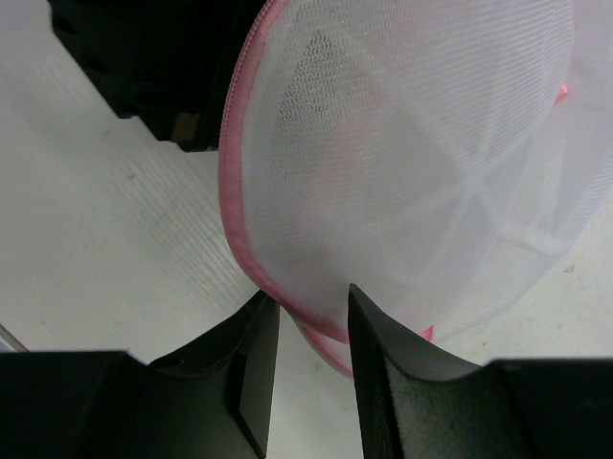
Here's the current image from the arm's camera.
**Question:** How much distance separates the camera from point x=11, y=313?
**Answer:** 20.2 centimetres.

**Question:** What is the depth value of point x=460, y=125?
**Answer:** 17.2 centimetres.

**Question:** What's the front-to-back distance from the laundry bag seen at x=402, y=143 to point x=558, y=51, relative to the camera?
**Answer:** 3.6 centimetres.

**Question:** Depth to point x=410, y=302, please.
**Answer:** 20.2 centimetres.

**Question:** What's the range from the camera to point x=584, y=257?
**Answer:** 22.4 centimetres.

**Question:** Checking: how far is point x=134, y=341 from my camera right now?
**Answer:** 20.9 centimetres.

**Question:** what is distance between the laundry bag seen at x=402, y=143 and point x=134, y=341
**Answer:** 17.7 centimetres.

